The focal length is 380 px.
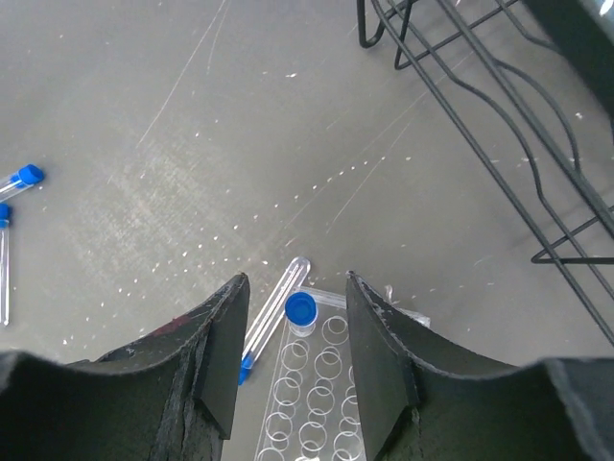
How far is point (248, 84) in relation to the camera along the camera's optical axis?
262 mm

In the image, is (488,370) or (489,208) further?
(489,208)

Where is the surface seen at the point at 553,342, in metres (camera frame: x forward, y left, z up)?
(0.221, -0.146, -0.065)

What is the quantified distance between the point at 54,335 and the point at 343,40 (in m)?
0.284

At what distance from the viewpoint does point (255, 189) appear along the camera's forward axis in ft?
0.827

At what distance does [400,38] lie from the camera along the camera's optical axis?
196 mm

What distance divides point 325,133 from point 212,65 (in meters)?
0.097

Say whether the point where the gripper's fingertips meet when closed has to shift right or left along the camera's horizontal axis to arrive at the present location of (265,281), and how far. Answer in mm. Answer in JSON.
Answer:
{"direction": "left", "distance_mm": 23}

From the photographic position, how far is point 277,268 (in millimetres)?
244

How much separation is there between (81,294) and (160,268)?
0.060 metres

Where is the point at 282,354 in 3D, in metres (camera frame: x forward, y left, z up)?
(0.235, 0.015, -0.076)

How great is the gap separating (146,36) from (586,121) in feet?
1.007

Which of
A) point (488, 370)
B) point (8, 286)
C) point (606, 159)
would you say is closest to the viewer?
point (488, 370)

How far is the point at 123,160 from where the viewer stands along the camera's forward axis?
265 millimetres

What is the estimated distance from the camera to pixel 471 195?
236 millimetres

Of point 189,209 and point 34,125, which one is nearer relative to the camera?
point 189,209

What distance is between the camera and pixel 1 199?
0.272 metres

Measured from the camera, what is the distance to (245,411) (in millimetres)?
234

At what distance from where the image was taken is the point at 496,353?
0.734 ft

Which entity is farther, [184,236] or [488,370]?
[184,236]

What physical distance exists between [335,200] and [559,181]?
0.459 feet

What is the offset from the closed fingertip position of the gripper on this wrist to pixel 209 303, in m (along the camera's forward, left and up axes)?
(-0.040, 0.025, 0.000)

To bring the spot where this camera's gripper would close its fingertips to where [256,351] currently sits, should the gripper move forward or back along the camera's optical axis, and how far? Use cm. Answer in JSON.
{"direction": "forward", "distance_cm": 8.7}

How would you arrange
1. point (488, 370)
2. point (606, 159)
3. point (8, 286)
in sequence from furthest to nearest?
point (8, 286) → point (606, 159) → point (488, 370)

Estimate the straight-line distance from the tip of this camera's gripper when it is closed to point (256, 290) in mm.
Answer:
101

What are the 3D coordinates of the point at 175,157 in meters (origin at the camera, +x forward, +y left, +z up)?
(0.261, 0.092, 0.053)

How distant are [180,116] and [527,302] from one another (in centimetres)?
25.7
